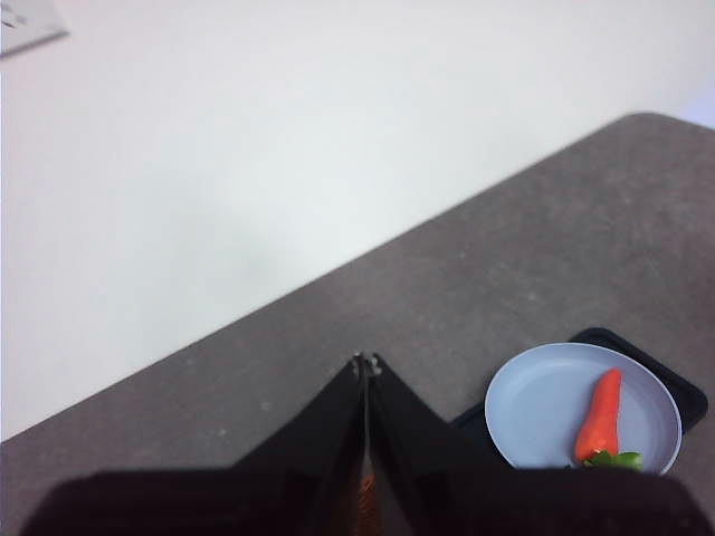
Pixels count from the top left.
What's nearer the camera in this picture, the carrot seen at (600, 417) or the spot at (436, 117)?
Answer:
The carrot seen at (600, 417) is the nearer one.
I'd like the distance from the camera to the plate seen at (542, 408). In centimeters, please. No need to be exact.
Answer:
Roughly 60 cm from the viewpoint.
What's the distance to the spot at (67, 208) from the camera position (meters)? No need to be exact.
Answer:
It's 0.64 m away.
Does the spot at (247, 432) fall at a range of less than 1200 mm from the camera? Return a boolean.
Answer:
True
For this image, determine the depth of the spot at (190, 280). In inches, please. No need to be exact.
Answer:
I'd say 30 in.
